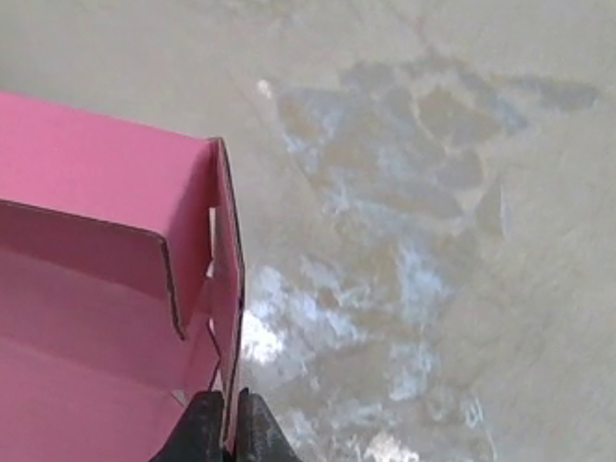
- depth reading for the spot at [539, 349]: 24.1 cm
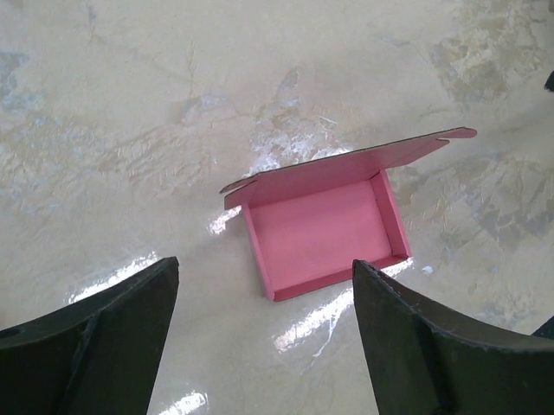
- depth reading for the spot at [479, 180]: 33.9 cm
